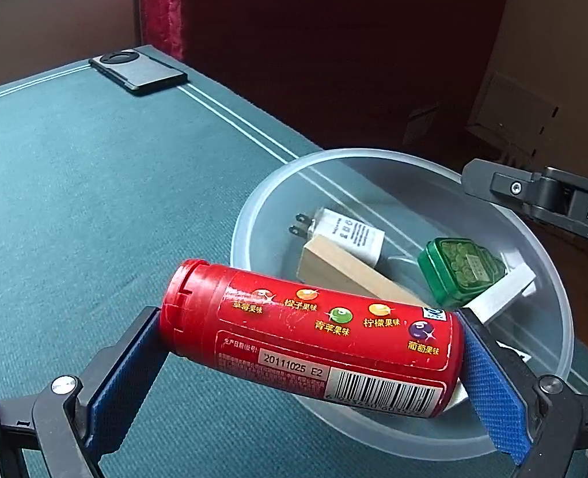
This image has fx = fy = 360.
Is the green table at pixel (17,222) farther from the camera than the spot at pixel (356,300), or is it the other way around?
The green table at pixel (17,222) lies farther out.
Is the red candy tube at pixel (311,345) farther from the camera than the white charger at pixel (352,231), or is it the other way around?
The white charger lies farther out.
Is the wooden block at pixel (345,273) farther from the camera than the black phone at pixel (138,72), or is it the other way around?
The black phone lies farther out.
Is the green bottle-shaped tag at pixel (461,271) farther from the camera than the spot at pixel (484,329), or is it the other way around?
The green bottle-shaped tag at pixel (461,271) lies farther out.
